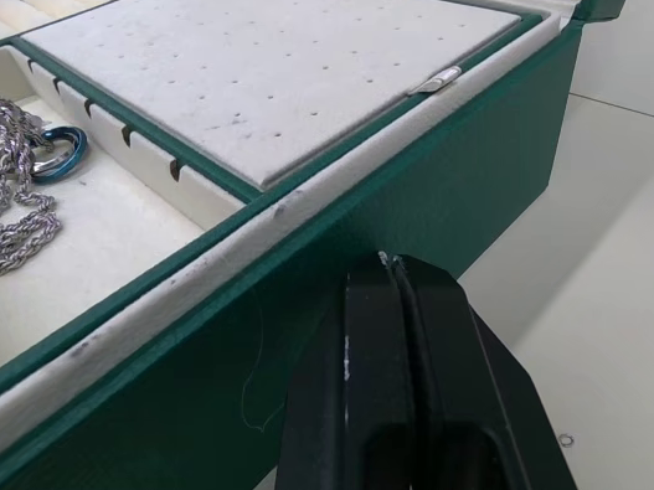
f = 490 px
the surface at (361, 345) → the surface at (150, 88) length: 0.097 metres
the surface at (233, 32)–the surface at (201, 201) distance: 0.068 metres
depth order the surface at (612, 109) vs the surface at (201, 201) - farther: the surface at (612, 109)
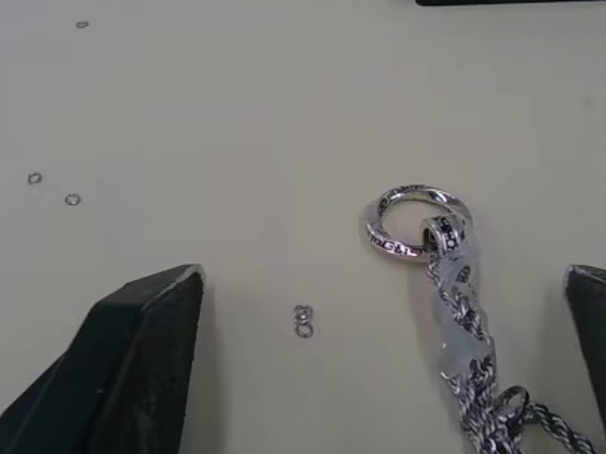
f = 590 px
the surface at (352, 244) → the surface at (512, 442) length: 0.045 metres
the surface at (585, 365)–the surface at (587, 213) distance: 0.034 metres
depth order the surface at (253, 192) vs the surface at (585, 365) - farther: the surface at (253, 192)
